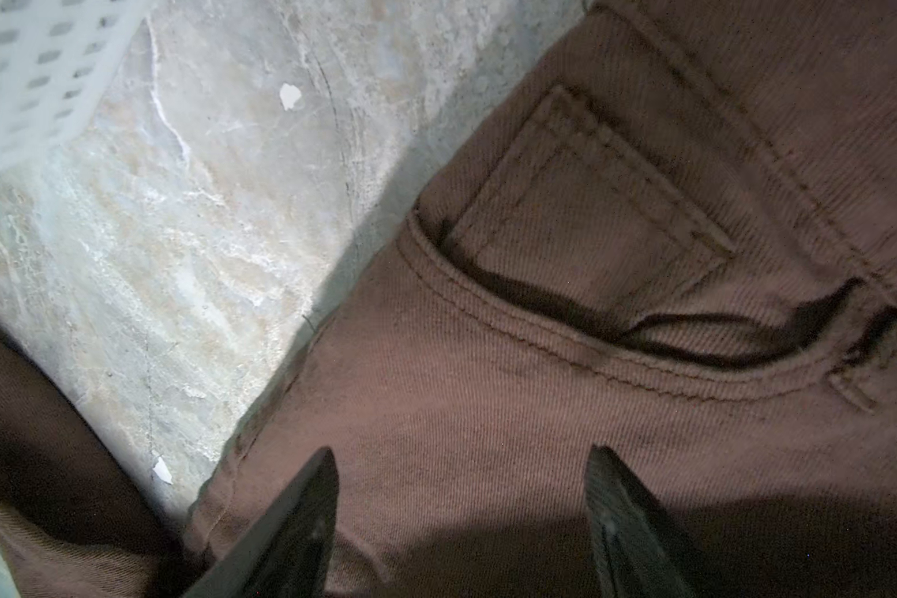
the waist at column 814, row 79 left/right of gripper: right
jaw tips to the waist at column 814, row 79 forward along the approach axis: 0.9 inches
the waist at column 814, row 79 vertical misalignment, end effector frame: up: 3.2 inches
